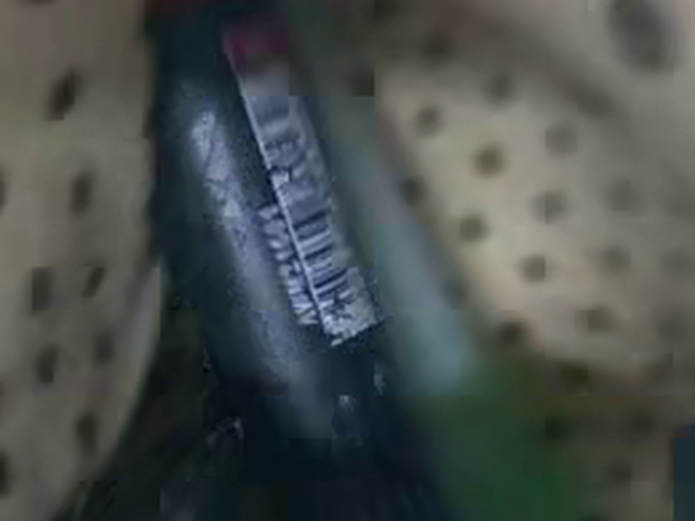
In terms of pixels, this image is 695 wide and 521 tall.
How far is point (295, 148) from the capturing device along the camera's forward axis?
96mm

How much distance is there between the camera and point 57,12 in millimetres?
74

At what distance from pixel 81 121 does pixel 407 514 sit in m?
0.046

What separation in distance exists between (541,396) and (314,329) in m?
0.027

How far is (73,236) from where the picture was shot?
3.18 inches

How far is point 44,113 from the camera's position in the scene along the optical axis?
7.4 centimetres

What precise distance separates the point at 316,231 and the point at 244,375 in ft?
0.048

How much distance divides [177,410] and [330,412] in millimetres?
15

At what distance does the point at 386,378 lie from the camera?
9.8cm

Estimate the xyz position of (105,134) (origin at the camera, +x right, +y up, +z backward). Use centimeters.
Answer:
(-1.9, 1.0, -8.6)

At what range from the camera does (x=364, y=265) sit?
0.099m

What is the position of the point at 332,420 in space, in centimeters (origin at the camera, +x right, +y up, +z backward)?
(-0.1, -1.5, -9.5)

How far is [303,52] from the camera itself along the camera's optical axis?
0.336 feet

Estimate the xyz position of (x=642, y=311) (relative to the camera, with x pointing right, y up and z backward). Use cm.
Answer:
(2.9, -0.5, -10.2)

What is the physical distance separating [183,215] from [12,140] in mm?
26

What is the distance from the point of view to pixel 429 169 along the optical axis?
0.107 metres

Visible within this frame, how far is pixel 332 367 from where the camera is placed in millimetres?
95
